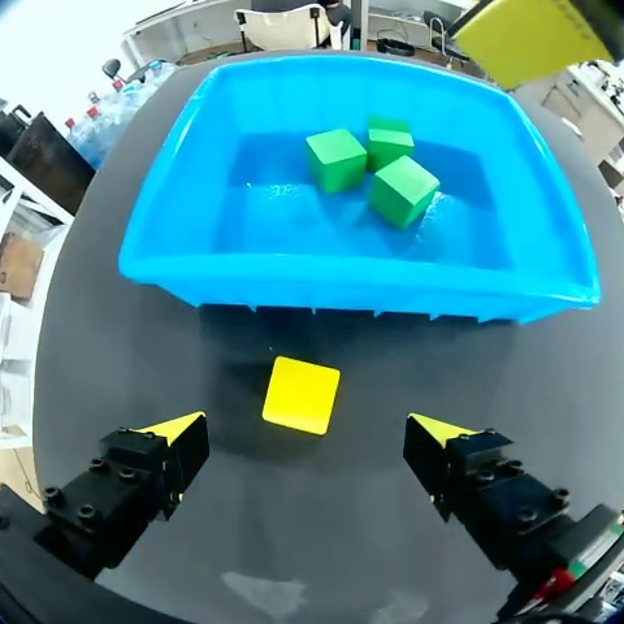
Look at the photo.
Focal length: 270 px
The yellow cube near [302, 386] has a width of 1 in.
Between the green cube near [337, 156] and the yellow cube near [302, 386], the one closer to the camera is the yellow cube.
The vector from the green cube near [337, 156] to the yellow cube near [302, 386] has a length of 5 in.
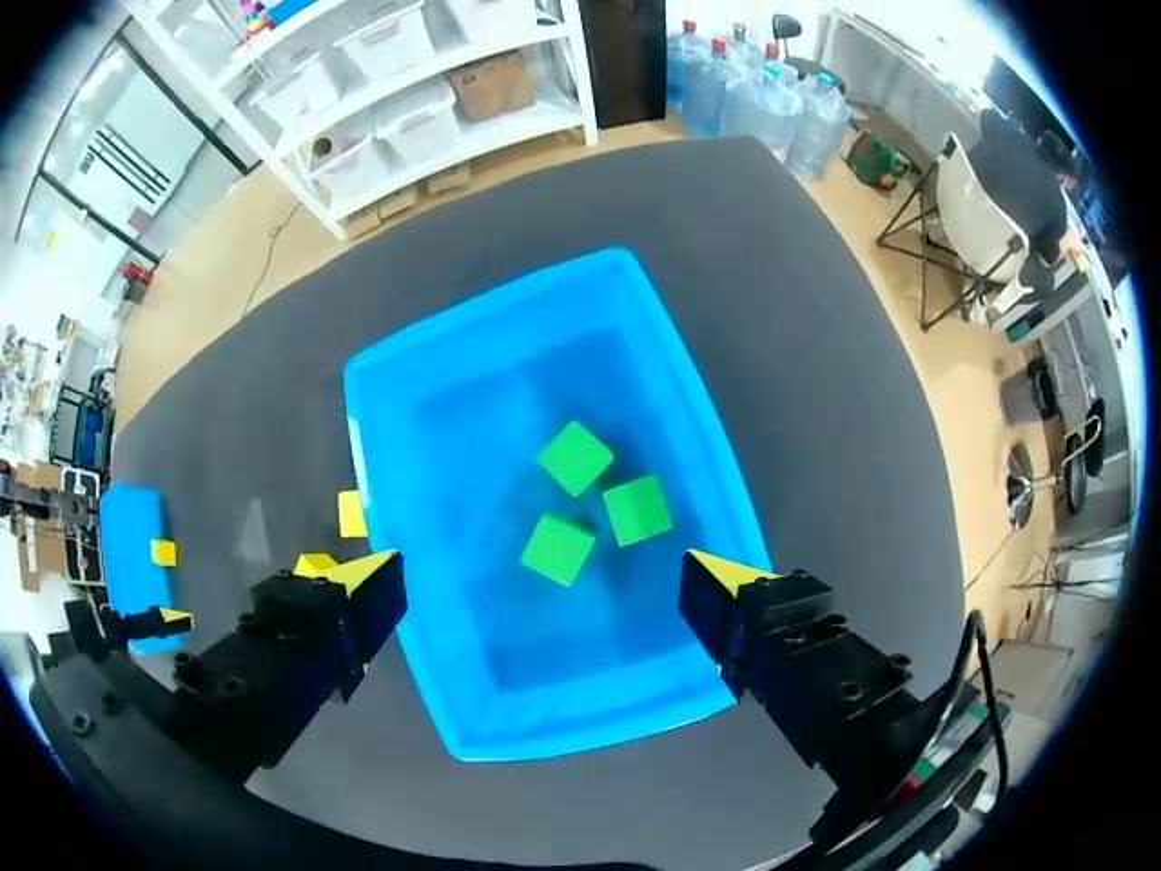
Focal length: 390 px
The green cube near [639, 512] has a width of 1 in.
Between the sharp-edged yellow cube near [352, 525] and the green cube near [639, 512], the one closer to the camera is the green cube.
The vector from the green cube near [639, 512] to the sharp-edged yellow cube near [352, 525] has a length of 7 in.
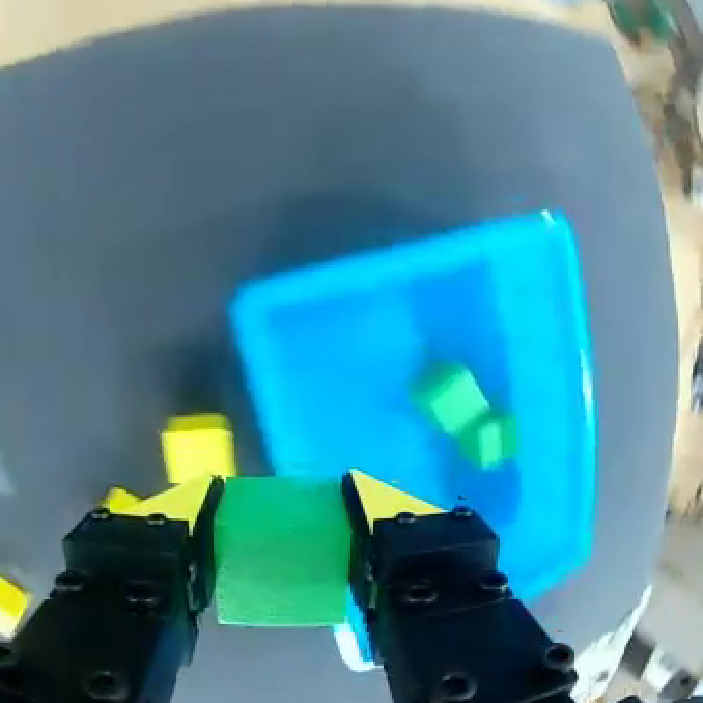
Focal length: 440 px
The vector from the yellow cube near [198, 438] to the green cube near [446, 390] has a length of 5 in.
